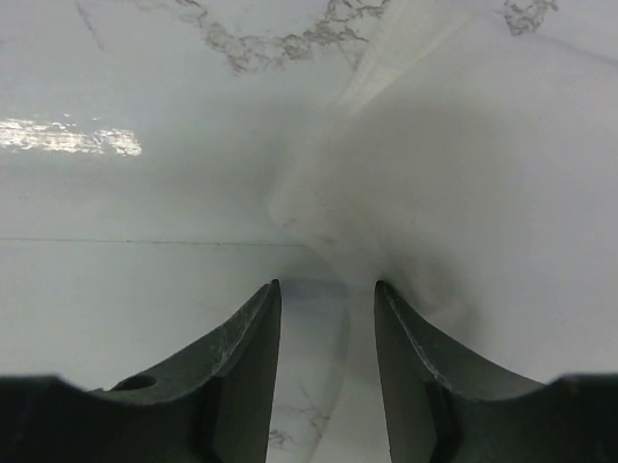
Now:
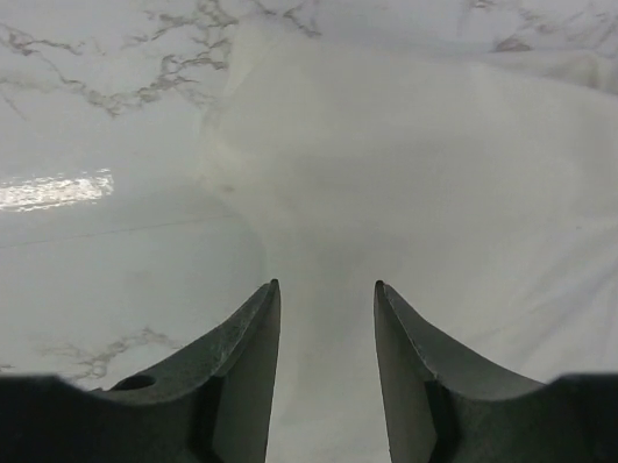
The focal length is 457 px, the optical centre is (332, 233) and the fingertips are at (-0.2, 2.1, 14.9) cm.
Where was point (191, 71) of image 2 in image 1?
[367, 24]
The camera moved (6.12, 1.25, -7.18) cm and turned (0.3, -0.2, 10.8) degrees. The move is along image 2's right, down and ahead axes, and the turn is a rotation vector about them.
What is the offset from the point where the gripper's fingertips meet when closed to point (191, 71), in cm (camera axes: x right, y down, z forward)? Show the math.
Same point in image 1: (367, 24)
Lens distortion: small
With the camera's turn undone = (367, 24) rotated by (-0.3, 0.2, -10.8) degrees = (329, 24)
Disparity in x = 329 - 191 = 138 px
Pixels from centre = 329 - 332 = -3 px
Depth = (focal length * move right - pixels from centre * move ahead) / disparity = (457 * 6.12 - (-3) * (-7.18)) / 138 = (2796.84 - 21.54) / 138 = 2775.3 / 138 = 20.1 cm
Right of the camera = (x - centre x) * depth / focal length = (191 - 332) * 20.1 / 457 = -6.2 cm
Down from the camera = (y - centre y) * depth / focal length = (71 - 233) * 20.1 / 457 = -7.1 cm
From the fingertips = (right, down, depth) - fingertips = (-6.2, -7.1, 20.1) - (-0.2, 2.1, 14.9) = (-6.0, -9.2, 5.2) cm
Would the fingertips close on that exact spot? no
